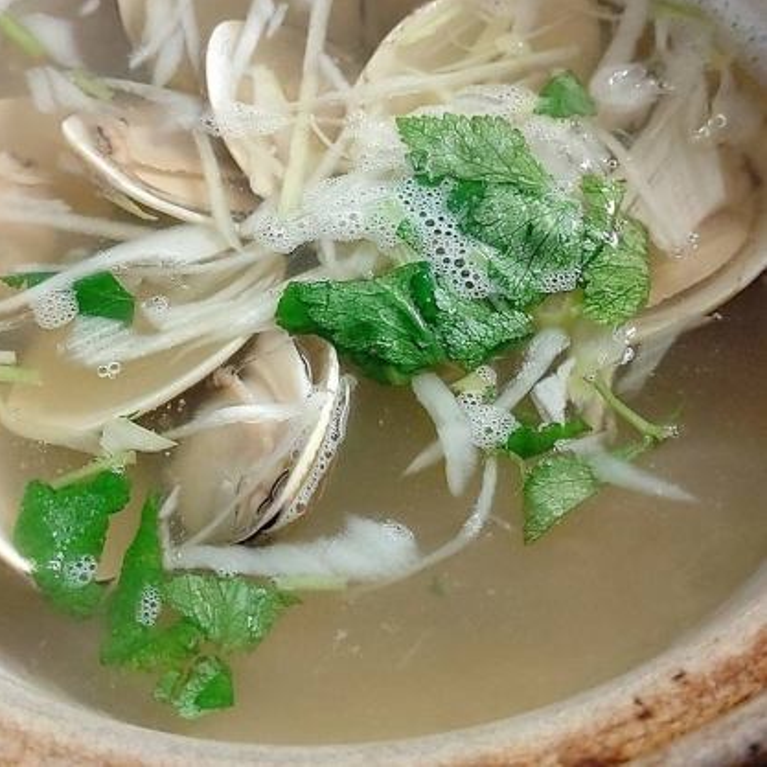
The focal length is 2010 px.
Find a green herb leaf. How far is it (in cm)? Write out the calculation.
Location: (138, 600)
Opposite edges: (131, 666), (149, 497)
Span in the image = √((149 − 131)² + (666 − 497)²) = 170 px
Physical span ≈ 2.6 cm
Depth = focal length × physical span ÷ span in the image = 2010 × 2.6 ÷ 170 = 30.7 cm
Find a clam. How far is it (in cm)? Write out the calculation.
Location: (118, 366)
Opposite edges: (4, 422), (280, 278)
Span in the image = √((280 − 4)² + (422 − 278)²) = 311 px
Physical span ≈ 4.9 cm
Depth = focal length × physical span ÷ span in the image = 2010 × 4.9 ÷ 311 = 31.7 cm
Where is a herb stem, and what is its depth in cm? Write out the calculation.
Location: (631, 414)
Opposite edges: (585, 379), (668, 438)
Span in the image = √((668 − 585)² + (438 − 379)²) = 102 px
Physical span ≈ 1.6 cm
Depth = focal length × physical span ÷ span in the image = 2010 × 1.6 ÷ 102 = 31.5 cm
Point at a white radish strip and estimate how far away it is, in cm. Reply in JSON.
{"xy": [107, 260], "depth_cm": 33.0}
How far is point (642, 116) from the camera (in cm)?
33.9
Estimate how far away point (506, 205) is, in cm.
32.0
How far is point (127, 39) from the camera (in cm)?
35.6
